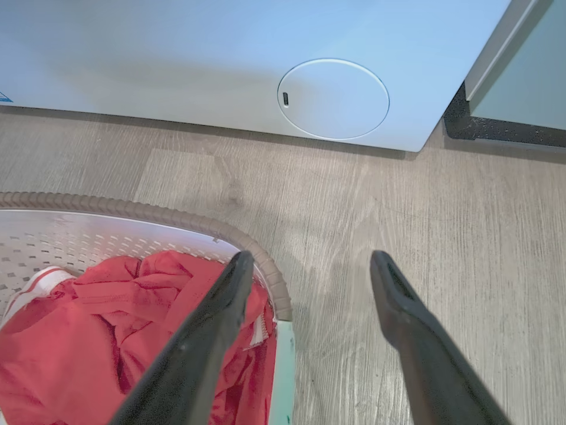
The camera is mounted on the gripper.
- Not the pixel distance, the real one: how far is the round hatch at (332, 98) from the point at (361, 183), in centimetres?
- 12.3cm
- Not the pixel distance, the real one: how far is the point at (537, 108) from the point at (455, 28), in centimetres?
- 14.2cm
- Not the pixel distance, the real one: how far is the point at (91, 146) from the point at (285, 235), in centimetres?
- 29.3cm
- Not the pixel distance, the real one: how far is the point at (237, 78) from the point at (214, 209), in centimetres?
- 15.6cm
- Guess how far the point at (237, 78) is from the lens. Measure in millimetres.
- 272mm
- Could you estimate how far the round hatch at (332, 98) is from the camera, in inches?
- 10.8in
